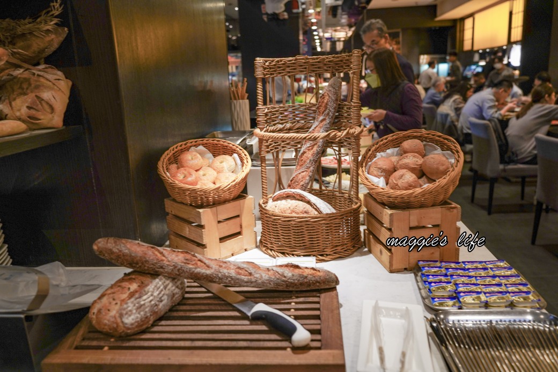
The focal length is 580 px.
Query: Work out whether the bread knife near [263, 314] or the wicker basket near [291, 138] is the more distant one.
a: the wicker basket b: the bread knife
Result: a
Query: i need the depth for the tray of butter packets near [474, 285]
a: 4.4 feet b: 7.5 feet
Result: a
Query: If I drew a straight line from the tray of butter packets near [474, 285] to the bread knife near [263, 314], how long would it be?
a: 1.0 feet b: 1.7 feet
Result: b
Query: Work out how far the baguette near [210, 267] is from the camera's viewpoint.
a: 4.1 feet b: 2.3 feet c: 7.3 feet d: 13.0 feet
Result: a
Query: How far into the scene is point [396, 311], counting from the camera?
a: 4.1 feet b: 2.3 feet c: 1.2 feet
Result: a
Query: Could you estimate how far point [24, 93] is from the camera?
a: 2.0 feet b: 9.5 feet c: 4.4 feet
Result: c
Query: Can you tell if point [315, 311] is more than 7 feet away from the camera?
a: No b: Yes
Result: a
